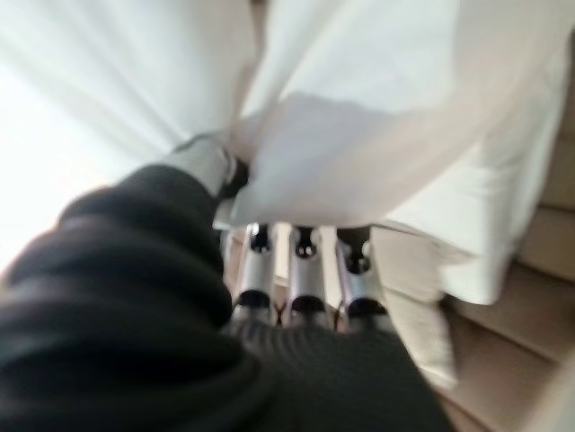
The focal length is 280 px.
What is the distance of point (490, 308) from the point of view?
66.4cm

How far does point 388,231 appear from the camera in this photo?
2.122ft

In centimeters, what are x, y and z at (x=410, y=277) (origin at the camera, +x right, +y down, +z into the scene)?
(33.5, 18.7, 66.6)

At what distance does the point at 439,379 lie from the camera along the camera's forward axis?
26.39 inches

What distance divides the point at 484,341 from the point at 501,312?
0.250ft

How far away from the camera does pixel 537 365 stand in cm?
58.8

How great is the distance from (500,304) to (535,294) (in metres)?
0.067

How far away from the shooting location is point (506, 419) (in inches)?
23.08

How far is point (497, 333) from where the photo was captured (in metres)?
0.643

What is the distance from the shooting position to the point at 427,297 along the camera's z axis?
26.76 inches

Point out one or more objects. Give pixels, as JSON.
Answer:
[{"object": "white cloth", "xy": [359, 135]}]

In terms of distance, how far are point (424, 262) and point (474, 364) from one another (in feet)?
0.854

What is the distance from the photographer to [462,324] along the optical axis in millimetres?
689

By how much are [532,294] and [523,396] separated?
0.208 meters

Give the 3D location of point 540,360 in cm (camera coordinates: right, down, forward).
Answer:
(56.6, 33.7, 58.9)
